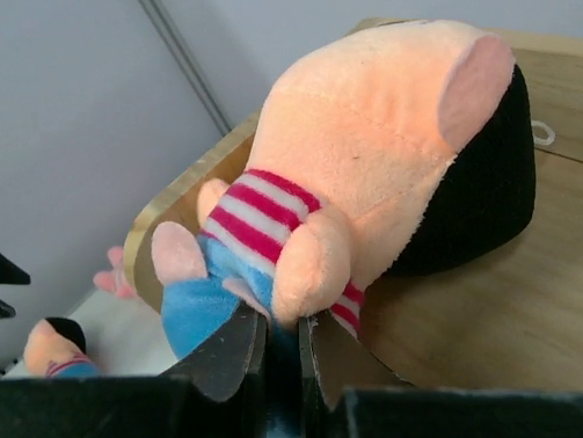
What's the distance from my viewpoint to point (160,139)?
approximately 101.6 cm
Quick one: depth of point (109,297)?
approximately 92.7 cm
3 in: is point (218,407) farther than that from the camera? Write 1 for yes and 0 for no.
0
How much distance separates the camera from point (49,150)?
approximately 87.5 cm
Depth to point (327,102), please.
approximately 13.0 cm
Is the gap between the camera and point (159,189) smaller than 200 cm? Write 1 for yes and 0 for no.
1
